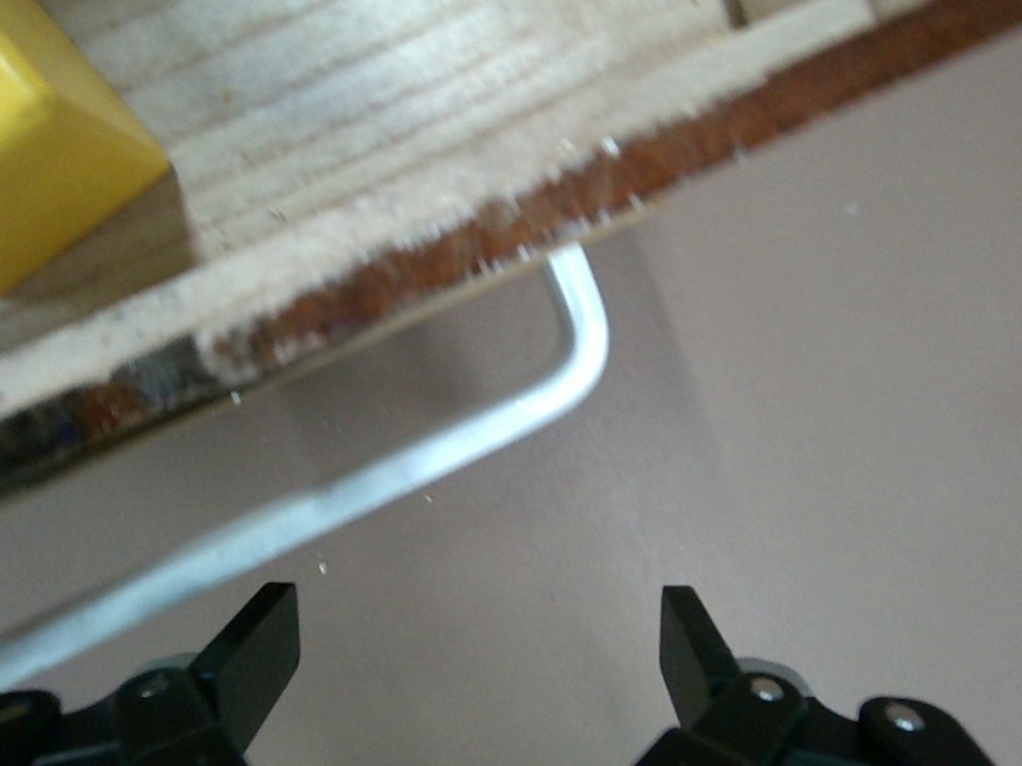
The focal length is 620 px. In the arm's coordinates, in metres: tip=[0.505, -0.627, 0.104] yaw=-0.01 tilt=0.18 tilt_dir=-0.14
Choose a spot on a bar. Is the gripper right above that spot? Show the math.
Bar: at (398, 477)
Going straight down, the gripper lands at: (449, 502)
Offset right in the picture ≈ -0.018 m
Offset up in the picture ≈ 0.048 m
Picture right, in the arm's axes = (cos(yaw), sin(yaw)) = (cos(-0.01), sin(-0.01)) = (1.000, -0.010)
Picture up, in the arm's axes = (-sin(yaw), cos(yaw)) = (0.010, 1.000)
Move = offset right · picture right + offset up · picture up = -0.018 · (1.000, -0.010) + 0.048 · (0.010, 1.000) = (-0.018, 0.048) m
New position = tip + move = (0.505, -0.627) + (-0.018, 0.048) = (0.487, -0.579) m
Length of the move = √((-0.018)² + 0.048²) = 0.051 m
Lined up (within 0.02 m)? 0.051 ≥ 0.02, so no
